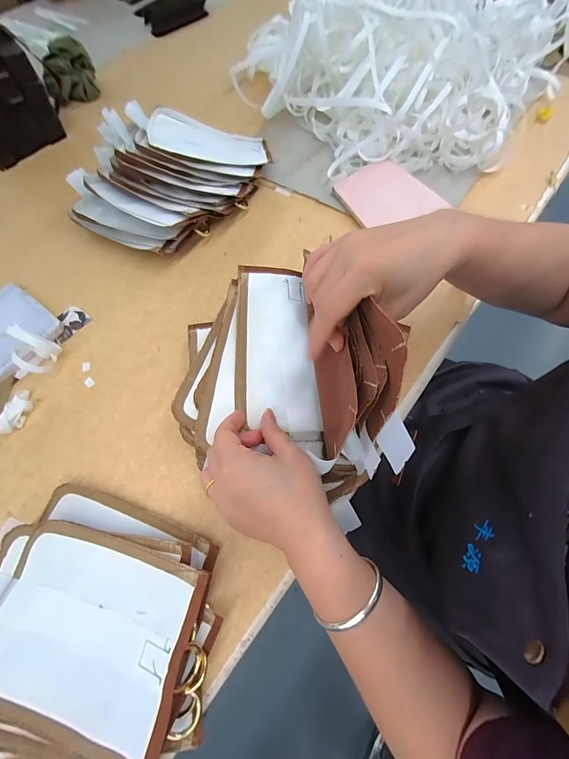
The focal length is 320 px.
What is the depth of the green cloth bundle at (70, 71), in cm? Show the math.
Edge pixels: (65, 34), (65, 105)
Actual size: about 13.0 cm
Apparent size = 105 - 34 = 71 px
Depth = focal length * actual size / apparent size = 320 * 13.0 / 71 = 58.6 cm
